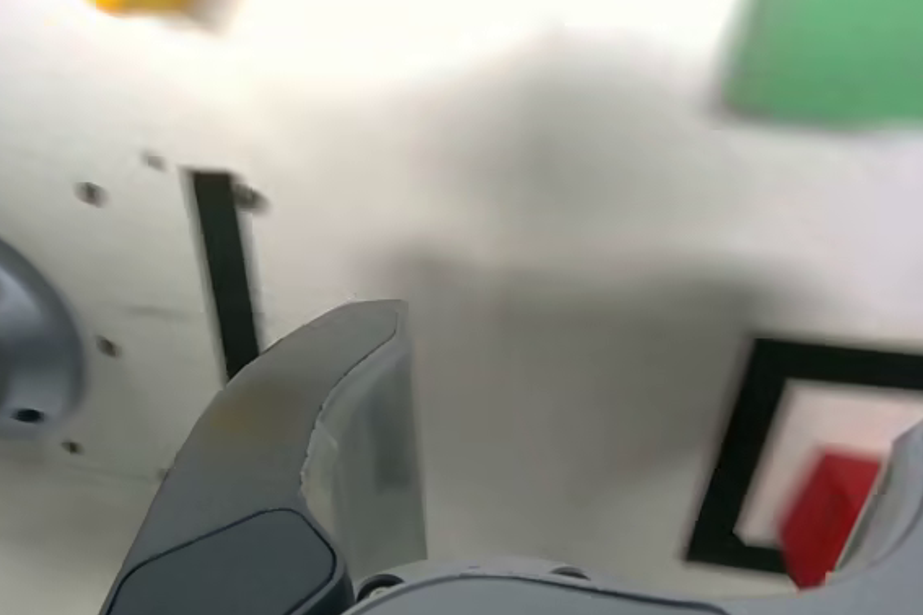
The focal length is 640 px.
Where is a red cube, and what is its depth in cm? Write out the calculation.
Position in the image: (832, 514)
Opposite edges: (793, 577), (852, 452)
Apparent size = sqrt((852 - 793)^2 + (577 - 452)^2) = 138 px
Real size: about 4.8 cm
Distance = focal length * real size / apparent size = 640 * 4.8 / 138 = 22.3 cm
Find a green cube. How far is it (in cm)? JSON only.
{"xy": [848, 47], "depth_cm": 16.0}
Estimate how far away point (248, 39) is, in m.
0.192
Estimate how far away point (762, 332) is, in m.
0.202
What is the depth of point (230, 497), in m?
0.079
